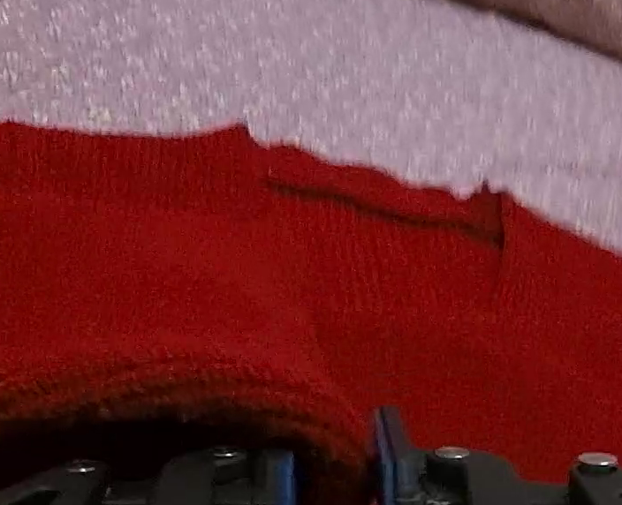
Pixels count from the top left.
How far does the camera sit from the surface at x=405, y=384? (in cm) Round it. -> Its depth is about 23 centimeters.
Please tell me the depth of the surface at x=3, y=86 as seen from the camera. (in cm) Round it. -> I'd say 31 centimeters.
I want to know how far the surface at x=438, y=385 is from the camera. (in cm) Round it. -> 23 centimeters.
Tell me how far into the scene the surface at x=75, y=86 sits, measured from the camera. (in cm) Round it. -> 33 centimeters from the camera.
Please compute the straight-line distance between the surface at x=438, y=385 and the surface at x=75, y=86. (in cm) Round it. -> That's roughly 24 centimeters.
